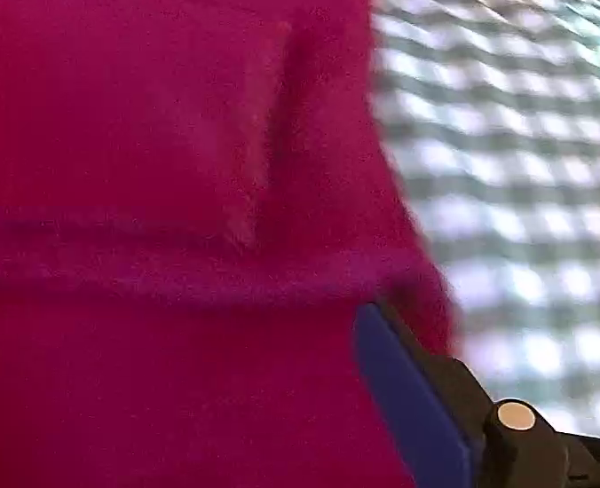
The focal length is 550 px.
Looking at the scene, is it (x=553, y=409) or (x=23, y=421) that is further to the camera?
(x=553, y=409)

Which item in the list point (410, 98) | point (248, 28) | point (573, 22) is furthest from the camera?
point (573, 22)

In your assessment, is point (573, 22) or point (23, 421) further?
point (573, 22)

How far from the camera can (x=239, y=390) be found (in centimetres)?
16.2

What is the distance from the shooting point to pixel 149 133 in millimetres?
176

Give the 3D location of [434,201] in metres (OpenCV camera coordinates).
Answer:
(0.055, -0.015, 0.218)

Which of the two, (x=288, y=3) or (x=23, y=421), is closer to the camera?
(x=23, y=421)

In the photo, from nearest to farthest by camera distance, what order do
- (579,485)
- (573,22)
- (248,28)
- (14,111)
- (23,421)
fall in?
(579,485)
(23,421)
(14,111)
(248,28)
(573,22)

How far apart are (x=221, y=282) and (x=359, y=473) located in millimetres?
74

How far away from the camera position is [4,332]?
152 millimetres

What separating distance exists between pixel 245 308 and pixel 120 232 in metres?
0.046

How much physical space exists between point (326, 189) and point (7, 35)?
134mm

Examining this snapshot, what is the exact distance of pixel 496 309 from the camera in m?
0.196

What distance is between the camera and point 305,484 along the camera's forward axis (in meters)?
0.152

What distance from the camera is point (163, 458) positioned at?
0.483 ft

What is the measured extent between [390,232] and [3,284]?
0.128 m

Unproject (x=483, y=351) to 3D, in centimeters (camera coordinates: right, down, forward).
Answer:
(6.6, 3.9, 18.5)

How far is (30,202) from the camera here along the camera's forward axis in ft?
0.521

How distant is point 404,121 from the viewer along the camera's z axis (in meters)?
0.240

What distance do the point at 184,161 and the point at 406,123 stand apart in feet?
0.362

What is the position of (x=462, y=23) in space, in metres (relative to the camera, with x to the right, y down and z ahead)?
(0.100, -0.121, 0.293)

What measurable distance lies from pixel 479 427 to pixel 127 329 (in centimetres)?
11.5

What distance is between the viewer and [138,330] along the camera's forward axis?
0.164 m
